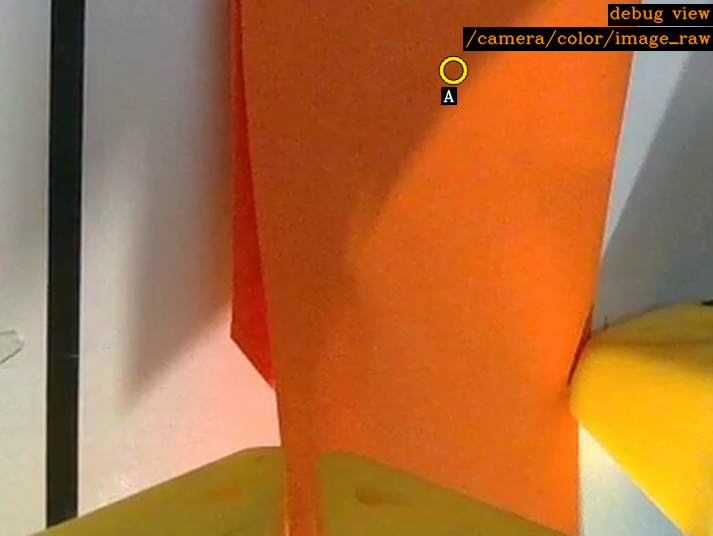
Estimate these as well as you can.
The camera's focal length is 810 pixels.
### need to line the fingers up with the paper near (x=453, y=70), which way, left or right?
Right

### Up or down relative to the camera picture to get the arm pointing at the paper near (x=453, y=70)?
Up

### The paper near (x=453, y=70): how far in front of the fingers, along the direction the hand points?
0.054 metres

